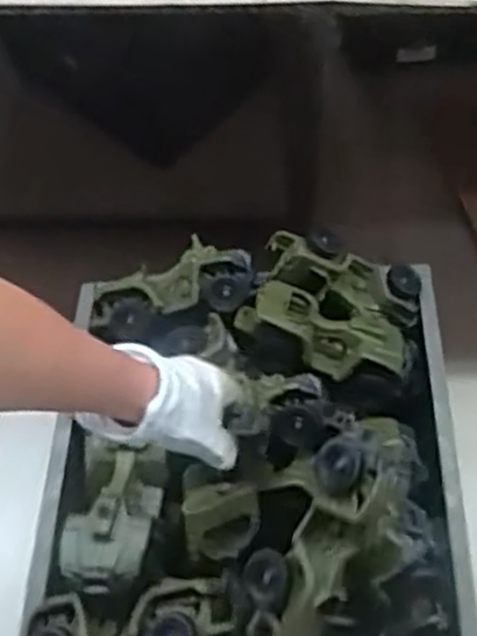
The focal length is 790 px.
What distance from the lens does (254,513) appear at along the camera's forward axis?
2.757 ft

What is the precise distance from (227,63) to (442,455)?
32.15 inches

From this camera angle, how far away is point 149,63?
4.619 ft

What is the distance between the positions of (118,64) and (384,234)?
0.57 m

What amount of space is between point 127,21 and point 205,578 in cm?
95.8

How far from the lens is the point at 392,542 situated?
2.428 feet

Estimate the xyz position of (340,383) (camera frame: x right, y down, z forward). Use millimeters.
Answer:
(114, 67, 900)

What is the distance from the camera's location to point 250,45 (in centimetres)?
133.8

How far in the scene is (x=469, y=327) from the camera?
128.3cm

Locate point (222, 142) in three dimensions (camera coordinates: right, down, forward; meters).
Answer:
(-0.031, -0.330, 1.475)

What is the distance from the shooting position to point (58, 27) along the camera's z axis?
1.39 m

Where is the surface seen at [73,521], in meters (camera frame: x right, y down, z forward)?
(-0.144, 0.175, 0.807)

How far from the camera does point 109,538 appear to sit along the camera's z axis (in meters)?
0.79

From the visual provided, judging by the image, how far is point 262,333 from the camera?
2.897ft

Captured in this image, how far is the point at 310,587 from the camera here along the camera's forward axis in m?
0.74
